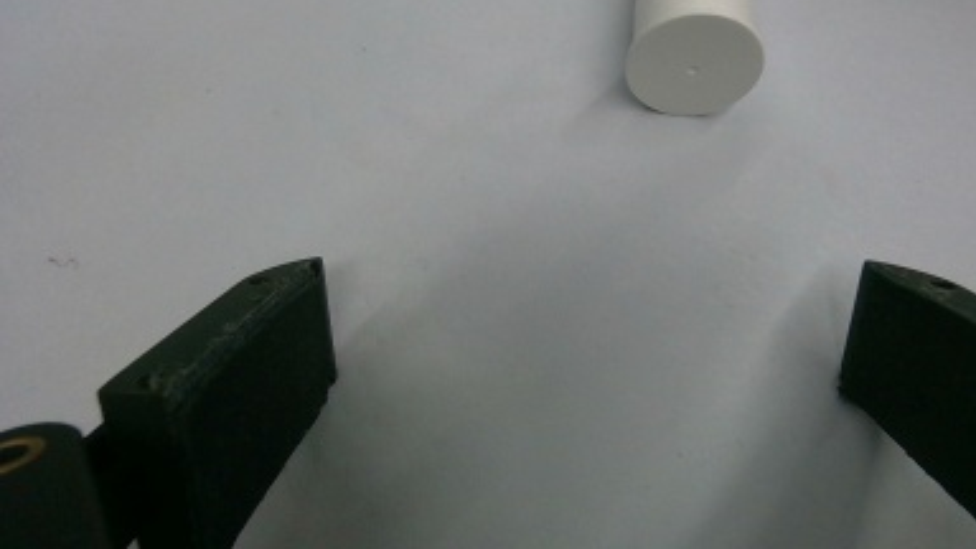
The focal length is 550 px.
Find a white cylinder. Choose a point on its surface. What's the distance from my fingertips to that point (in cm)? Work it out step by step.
Where the fingertips would meet: pixel (586, 281), depth ≈ 11.4 cm
White cylinder: pixel (695, 64), depth ≈ 11.0 cm
Ahead = object depth - fingertip depth = 11.0 - 11.4 = -0.4 cm
Right of the fingertips ≈ 2.2 cm
Down from the fingertips ≈ -4.3 cm
Total distance = sqrt(ahead^2 + right^2 + down^2) = sqrt((-0.4)^2 + 2.2^2 + (-4.3)^2) = 4.8 cm
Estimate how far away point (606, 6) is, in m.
0.141
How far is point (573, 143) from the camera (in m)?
0.122
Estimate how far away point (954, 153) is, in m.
0.121
